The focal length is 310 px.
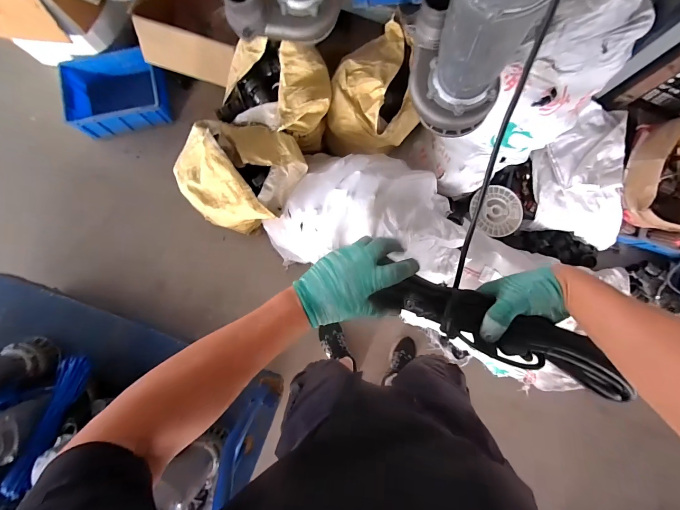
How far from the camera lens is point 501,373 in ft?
4.090

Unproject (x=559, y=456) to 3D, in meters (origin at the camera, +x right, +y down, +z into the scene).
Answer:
(1.212, 1.116, 1.707)

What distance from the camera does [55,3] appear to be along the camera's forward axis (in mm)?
1141

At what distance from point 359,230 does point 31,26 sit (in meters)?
1.566

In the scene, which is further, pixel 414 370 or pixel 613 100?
pixel 613 100

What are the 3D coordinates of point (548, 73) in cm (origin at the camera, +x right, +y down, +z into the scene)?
(52.6, -45.8, 78.0)

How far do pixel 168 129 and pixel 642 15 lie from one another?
1.712m

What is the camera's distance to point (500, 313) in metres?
0.374

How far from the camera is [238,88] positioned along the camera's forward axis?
1042mm

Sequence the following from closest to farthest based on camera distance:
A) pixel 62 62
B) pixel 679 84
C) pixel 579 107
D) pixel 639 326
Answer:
pixel 639 326
pixel 579 107
pixel 679 84
pixel 62 62

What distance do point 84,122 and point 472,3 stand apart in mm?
1618

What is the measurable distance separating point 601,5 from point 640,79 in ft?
2.333

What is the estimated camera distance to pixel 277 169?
1.036 metres

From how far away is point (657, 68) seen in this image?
41.49 inches

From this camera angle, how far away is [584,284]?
1.170ft

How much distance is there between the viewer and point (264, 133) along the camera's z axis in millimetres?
1027

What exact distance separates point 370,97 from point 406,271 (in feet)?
2.847

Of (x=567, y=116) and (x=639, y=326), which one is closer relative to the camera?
(x=639, y=326)

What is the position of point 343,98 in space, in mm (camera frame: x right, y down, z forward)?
(14, -536, 1058)

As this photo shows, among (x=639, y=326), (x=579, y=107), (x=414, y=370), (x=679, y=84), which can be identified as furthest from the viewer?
(x=679, y=84)

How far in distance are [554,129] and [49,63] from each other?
199.5cm

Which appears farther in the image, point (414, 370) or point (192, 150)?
point (192, 150)

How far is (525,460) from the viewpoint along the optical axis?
181.3cm
